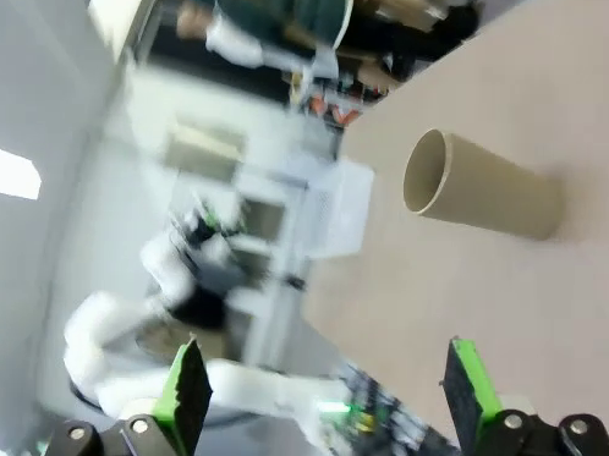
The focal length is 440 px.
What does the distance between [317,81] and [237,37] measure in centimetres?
105.9

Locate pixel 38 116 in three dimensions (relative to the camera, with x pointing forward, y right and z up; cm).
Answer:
(255.5, -180.5, 73.8)

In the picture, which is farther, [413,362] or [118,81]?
[118,81]

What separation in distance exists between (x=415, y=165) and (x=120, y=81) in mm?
4167

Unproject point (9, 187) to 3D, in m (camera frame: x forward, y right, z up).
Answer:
(2.428, -1.925, 0.250)

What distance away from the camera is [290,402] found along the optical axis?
3.335 ft

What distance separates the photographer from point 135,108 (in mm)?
4020

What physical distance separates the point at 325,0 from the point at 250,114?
8.101 feet

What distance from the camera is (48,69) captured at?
8.082 ft

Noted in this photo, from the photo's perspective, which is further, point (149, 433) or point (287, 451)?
point (287, 451)

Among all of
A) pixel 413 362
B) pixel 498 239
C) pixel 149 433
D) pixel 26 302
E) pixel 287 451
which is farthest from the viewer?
pixel 287 451

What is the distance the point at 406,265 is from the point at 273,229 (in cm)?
360.0

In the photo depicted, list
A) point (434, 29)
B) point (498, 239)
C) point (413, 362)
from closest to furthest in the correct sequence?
1. point (498, 239)
2. point (413, 362)
3. point (434, 29)

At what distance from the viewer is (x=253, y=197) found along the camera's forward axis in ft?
13.957

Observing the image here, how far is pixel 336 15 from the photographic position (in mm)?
1908

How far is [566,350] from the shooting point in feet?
1.176

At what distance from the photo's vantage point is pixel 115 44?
3498 mm

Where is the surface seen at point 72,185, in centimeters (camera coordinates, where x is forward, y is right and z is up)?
(354.1, -205.2, 36.8)

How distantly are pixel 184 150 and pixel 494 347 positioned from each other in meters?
4.004

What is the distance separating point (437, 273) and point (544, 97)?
0.965ft

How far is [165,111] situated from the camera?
13.428ft

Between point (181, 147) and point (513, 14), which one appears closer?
point (513, 14)

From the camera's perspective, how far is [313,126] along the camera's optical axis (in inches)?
173.74
